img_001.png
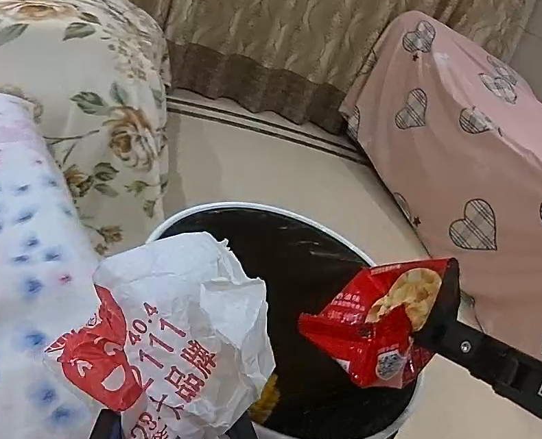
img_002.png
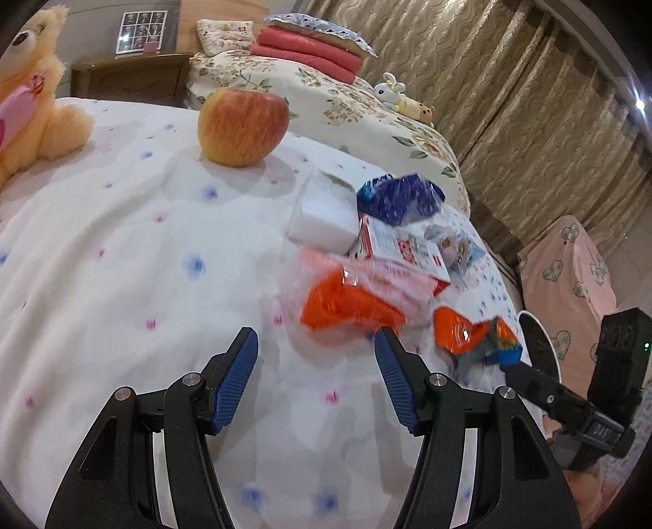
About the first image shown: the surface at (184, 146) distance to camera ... 145 cm.
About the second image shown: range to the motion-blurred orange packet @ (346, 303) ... 13 cm.
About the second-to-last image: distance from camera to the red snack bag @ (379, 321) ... 18 cm.
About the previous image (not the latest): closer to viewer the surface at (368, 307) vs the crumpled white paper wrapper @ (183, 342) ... The crumpled white paper wrapper @ (183, 342).
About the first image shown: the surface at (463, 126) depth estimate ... 145 cm.
